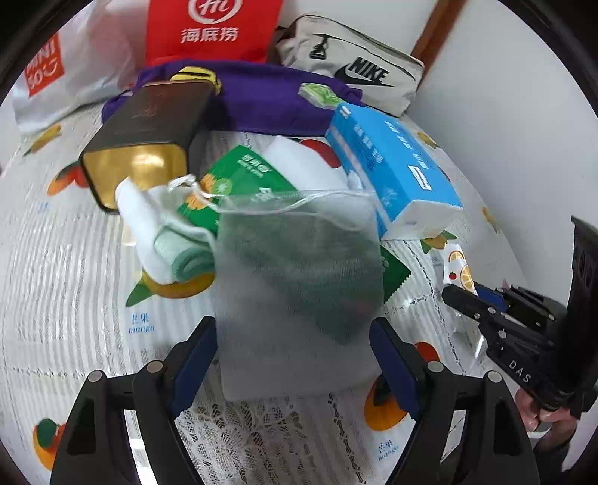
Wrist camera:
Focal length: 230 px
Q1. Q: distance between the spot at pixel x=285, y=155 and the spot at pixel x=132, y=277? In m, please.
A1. 0.12

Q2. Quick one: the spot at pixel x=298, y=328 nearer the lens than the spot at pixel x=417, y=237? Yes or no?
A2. Yes

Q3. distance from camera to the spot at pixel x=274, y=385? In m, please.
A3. 0.11

